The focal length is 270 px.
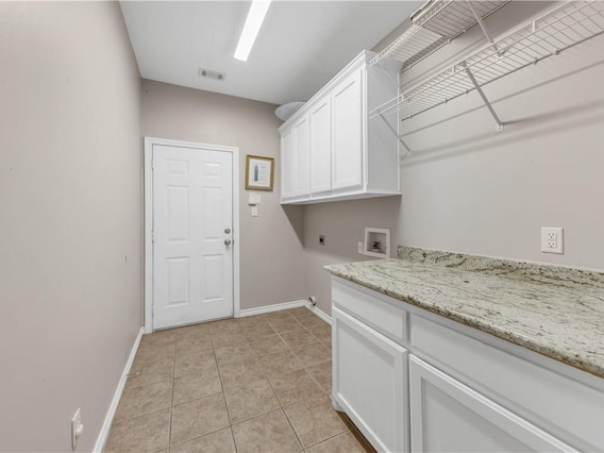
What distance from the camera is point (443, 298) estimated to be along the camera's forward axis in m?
1.00

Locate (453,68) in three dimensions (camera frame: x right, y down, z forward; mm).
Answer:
(666, -694, 1180)

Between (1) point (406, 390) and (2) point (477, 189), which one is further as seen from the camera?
(2) point (477, 189)

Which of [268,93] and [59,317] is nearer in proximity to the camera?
[59,317]

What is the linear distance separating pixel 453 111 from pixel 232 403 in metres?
2.22

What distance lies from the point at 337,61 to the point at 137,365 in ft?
9.90

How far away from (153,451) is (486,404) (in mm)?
1526

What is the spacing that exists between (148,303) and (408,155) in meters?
2.71

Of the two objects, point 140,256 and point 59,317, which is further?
point 140,256

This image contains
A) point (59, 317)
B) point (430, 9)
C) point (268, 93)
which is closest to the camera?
point (59, 317)

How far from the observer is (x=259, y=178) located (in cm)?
313

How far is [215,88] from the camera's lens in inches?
112

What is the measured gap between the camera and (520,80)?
4.20 ft

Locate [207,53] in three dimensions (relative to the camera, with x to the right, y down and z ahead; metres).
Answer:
(-0.80, -1.46, 2.26)

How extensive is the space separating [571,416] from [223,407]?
5.35ft

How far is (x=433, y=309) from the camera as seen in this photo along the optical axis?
0.93m

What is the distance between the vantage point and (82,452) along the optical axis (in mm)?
1133

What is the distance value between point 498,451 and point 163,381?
1.95 m

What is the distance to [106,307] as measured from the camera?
1510 mm

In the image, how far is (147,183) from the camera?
2.64 meters

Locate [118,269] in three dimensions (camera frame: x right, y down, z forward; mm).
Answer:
(-1224, 287, 1780)

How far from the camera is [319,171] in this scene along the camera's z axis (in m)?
2.32

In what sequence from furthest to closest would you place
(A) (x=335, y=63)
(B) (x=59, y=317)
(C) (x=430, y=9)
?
(A) (x=335, y=63), (C) (x=430, y=9), (B) (x=59, y=317)
